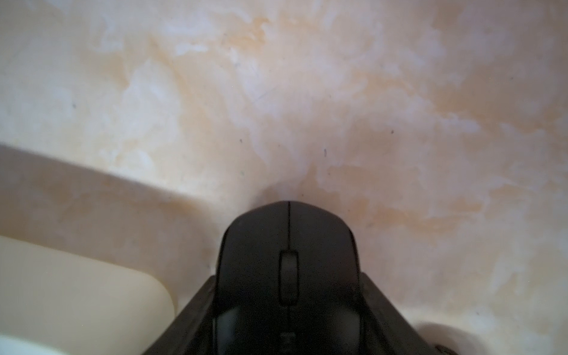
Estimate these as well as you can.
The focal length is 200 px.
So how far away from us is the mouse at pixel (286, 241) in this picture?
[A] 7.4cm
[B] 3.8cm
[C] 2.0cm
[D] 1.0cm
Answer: [A] 7.4cm
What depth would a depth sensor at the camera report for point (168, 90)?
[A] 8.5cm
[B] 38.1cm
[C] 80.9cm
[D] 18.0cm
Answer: [A] 8.5cm
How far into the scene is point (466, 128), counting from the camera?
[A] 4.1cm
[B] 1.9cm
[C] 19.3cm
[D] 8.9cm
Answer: [D] 8.9cm
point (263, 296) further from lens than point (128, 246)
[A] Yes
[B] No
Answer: [B] No
